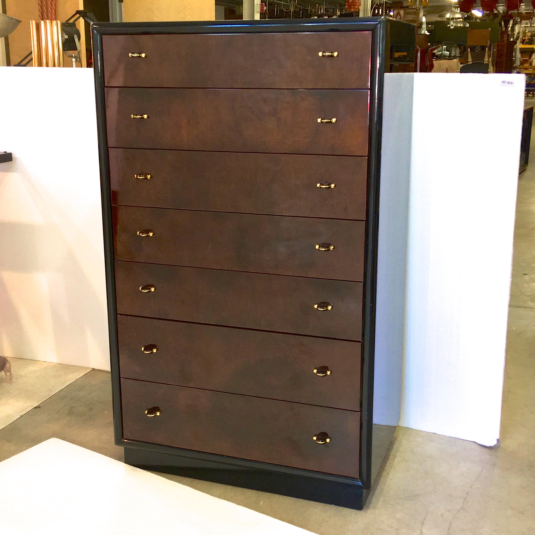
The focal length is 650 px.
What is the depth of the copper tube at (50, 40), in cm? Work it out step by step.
Opposite edges: (50, 20), (51, 67)
Actual size ≈ 20.8 cm
Apparent size = √((51 − 50)² + (67 − 20)²) = 47 px
Depth = focal length × actual size ÷ apparent size = 650 × 20.8 ÷ 47 = 287.7 cm
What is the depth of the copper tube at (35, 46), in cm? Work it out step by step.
Opposite edges: (34, 20), (36, 66)
Actual size ≈ 20.8 cm
Apparent size = √((36 − 34)² + (66 − 20)²) = 46 px
Depth = focal length × actual size ÷ apparent size = 650 × 20.8 ÷ 46 = 293.9 cm
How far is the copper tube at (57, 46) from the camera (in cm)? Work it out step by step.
Opposite edges: (55, 20), (59, 67)
Actual size ≈ 21.0 cm
Apparent size = √((59 − 55)² + (67 − 20)²) = 47 px
Depth = focal length × actual size ÷ apparent size = 650 × 21.0 ÷ 47 = 290.4 cm
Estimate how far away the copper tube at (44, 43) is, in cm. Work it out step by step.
Opposite edges: (44, 20), (46, 66)
Actual size ≈ 20.9 cm
Apparent size = √((46 − 44)² + (66 − 20)²) = 46 px
Depth = focal length × actual size ÷ apparent size = 650 × 20.9 ÷ 46 = 295.3 cm
